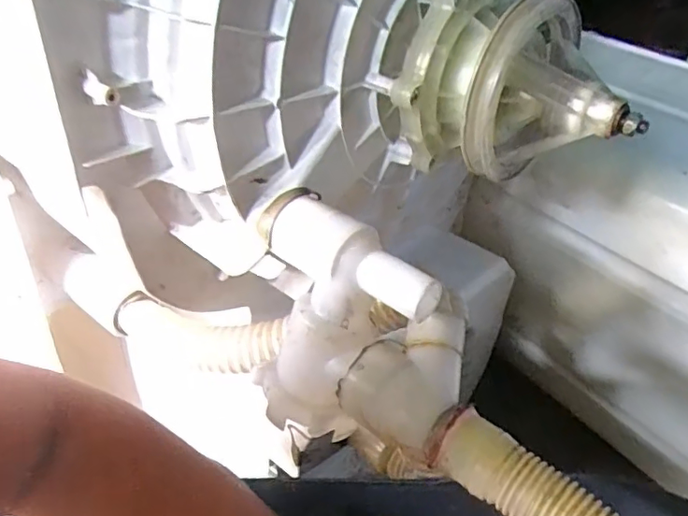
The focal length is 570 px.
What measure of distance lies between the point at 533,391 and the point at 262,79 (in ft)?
1.92

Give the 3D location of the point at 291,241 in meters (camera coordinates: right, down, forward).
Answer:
(-0.031, -0.009, 0.328)

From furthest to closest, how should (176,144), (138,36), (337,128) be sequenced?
(337,128), (176,144), (138,36)

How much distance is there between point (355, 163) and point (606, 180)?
29.4 cm

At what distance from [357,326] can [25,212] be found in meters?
0.32

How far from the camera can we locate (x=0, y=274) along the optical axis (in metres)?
0.49

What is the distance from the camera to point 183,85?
0.29 metres

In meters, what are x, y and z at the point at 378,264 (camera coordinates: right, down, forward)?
(0.019, 0.003, 0.308)

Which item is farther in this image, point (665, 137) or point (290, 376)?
point (665, 137)

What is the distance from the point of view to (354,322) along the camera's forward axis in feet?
1.06

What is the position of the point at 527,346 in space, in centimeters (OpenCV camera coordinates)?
(23.2, 11.2, 71.6)

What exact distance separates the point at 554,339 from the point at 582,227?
167 millimetres

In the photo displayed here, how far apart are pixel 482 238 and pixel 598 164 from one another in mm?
183

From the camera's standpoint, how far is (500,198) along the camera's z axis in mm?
651

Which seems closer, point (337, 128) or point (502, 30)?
point (502, 30)

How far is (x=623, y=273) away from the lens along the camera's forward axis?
1.830ft

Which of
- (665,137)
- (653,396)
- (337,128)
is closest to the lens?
(337,128)

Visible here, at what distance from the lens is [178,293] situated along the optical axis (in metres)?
0.41

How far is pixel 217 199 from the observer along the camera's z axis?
34.2cm

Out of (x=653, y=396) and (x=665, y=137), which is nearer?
(x=665, y=137)

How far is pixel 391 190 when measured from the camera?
0.43m

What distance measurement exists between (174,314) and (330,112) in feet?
0.77

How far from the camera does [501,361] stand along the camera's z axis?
75.5 cm
